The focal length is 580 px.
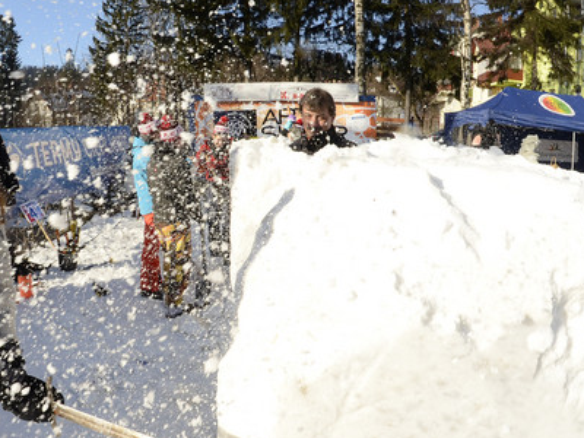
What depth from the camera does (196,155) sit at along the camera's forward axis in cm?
731

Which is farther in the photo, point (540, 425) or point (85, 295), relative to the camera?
point (85, 295)

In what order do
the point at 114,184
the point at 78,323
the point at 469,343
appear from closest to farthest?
the point at 469,343, the point at 78,323, the point at 114,184

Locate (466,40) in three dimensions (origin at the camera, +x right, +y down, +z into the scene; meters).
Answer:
(4.95, -5.21, 18.92)

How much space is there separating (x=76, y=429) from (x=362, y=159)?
2.25m

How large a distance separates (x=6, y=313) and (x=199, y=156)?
564cm

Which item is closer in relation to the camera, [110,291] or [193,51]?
[110,291]

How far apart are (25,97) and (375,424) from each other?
69.2 ft

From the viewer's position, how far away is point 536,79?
28191 mm

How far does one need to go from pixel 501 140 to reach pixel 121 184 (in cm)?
887

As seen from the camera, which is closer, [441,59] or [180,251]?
[180,251]

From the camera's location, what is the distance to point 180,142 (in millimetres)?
5303

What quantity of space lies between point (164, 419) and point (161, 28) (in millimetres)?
21283

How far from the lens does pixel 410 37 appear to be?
27.9 metres

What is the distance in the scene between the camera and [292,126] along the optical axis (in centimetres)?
465

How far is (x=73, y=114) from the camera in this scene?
71.4ft

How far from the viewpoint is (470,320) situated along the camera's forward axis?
1492 mm

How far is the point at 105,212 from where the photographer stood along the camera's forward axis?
39.1ft

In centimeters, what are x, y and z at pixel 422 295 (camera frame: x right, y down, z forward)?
(30, 19, 147)

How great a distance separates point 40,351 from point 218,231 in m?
2.89

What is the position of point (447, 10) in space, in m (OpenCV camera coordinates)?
(6.30, -8.71, 27.07)

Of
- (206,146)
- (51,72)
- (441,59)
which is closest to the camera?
(206,146)

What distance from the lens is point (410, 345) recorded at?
146 centimetres
